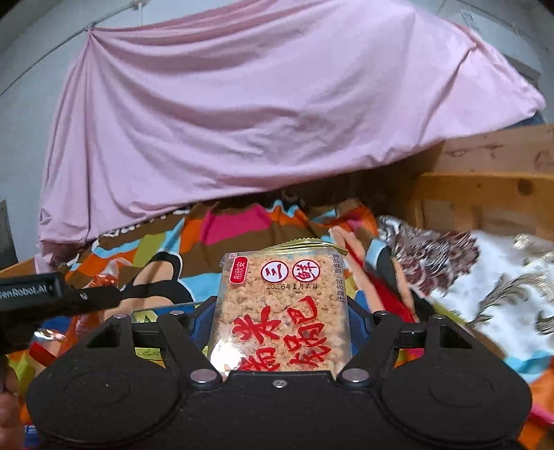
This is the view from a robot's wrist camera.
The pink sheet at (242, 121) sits 0.527 metres from the camera.
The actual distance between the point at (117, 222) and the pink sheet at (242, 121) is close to 0.418 metres.
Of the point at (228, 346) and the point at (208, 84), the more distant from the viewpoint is the point at (208, 84).
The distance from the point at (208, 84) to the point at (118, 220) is 0.426 metres.
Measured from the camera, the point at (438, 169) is 0.455 metres away.
